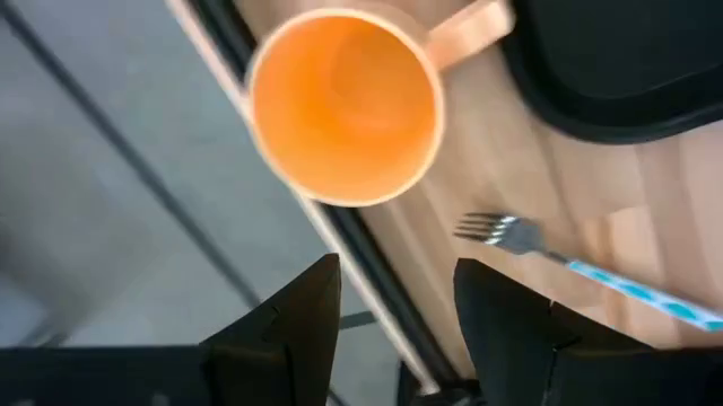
[request] Would rotating the camera to the right push the fork at (508, 231) further from the centre of view?
(A) no
(B) yes
[reply] A
[request] Horizontally in the camera view, the space between the teal-and-white striped handle at (673, 306) and the fork at (508, 231) lies on which side of the fork at (508, 231), left or right?
(A) right
(B) left
[reply] A
